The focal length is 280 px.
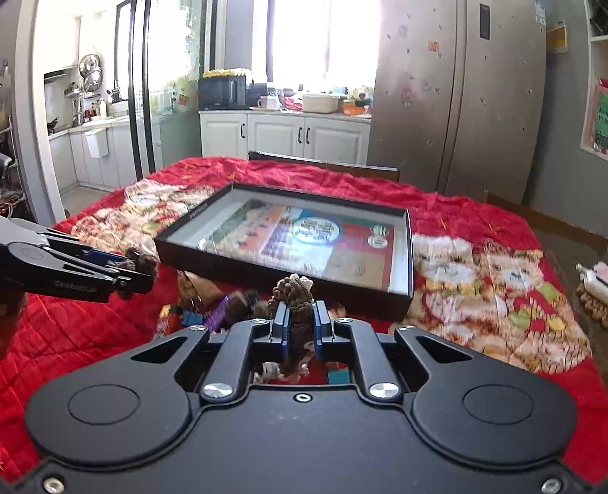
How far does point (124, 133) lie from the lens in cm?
213.9

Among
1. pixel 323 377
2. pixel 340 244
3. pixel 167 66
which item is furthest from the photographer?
pixel 167 66

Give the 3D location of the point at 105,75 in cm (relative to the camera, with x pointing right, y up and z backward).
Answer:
(-265.5, 221.1, -264.0)

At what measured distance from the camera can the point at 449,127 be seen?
1.19 m

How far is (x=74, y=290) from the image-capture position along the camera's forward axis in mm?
144

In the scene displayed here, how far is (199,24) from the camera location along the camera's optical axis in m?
1.79

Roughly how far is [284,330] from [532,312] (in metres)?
0.37

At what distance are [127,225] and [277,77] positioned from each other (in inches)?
86.53

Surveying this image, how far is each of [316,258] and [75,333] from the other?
0.32 metres

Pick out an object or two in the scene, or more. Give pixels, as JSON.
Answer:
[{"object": "crocheted scrunchie", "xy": [296, 315]}]

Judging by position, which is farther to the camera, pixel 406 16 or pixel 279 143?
pixel 279 143

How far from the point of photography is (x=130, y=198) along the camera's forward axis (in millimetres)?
537

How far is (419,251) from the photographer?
0.40m

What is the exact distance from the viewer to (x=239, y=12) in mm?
1846

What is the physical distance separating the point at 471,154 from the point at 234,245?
4.351ft

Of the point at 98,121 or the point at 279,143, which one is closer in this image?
the point at 279,143

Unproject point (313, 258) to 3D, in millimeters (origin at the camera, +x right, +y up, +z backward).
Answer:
(15, -26, -373)

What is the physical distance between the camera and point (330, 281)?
0.921 feet
